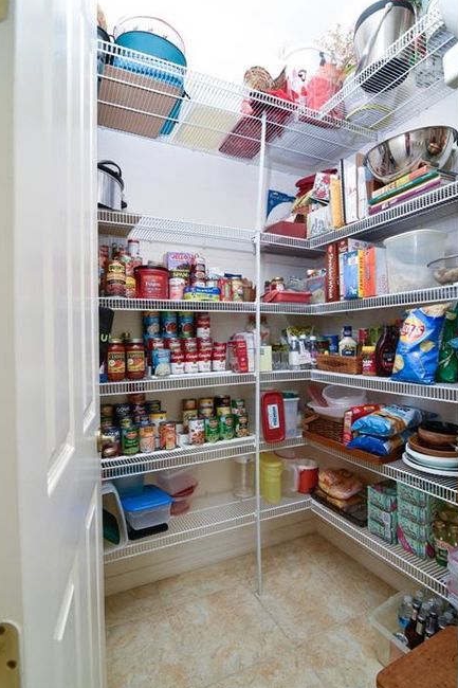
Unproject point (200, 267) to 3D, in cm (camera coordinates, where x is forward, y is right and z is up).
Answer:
(158, -14, 38)

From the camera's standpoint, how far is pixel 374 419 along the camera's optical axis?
1.38 m

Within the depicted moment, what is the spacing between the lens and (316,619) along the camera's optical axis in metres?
1.46

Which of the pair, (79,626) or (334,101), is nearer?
(79,626)

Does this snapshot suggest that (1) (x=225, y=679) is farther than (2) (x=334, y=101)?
No

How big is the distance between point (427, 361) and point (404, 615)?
100cm

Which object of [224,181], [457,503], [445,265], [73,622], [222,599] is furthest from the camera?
[224,181]

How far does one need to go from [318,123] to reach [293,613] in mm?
2373

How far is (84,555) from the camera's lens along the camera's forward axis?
2.22 ft

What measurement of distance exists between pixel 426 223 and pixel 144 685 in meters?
2.26

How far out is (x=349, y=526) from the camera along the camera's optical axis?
60.3 inches

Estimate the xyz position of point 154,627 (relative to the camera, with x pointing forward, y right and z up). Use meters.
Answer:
(1.43, -0.33, -1.27)

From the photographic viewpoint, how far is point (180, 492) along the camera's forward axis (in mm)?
1673

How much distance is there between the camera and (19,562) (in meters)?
0.31

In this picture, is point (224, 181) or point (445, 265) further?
point (224, 181)

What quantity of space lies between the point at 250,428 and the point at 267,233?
108 centimetres

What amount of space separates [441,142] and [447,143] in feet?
0.07

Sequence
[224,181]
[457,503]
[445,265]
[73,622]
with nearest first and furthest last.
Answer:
[73,622], [457,503], [445,265], [224,181]

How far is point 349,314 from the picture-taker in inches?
75.3

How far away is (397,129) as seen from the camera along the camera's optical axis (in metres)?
1.65

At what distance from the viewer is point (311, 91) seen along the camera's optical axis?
152cm

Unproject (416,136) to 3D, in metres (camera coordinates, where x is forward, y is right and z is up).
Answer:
(1.24, 0.73, 0.81)

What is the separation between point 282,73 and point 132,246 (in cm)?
112
